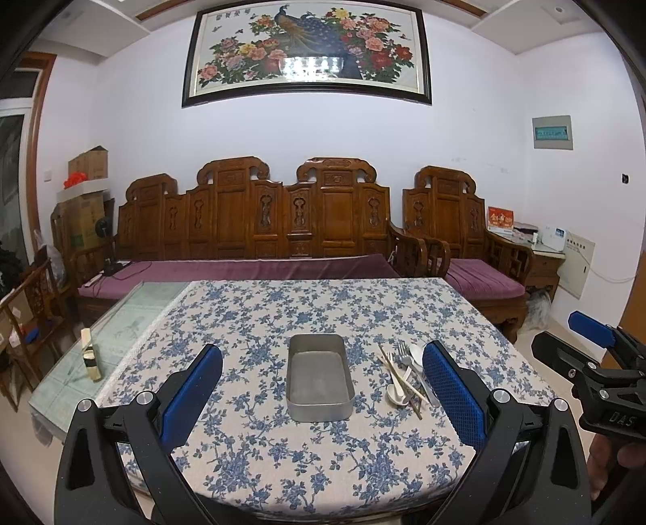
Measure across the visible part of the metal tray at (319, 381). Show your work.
Actual span ≈ 13.6 cm
Edges: (286, 377), (351, 377)
Apparent span = 351 − 286 = 65 px
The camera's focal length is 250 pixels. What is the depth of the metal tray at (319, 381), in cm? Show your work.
Distance = focal length × actual span / apparent span = 250 × 13.6 / 65 = 52.3 cm
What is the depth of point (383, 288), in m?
0.92
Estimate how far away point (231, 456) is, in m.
0.31
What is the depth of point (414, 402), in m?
0.43
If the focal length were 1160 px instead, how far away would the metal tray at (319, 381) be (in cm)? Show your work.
Distance = focal length × actual span / apparent span = 1160 × 13.6 / 65 = 242.7 cm
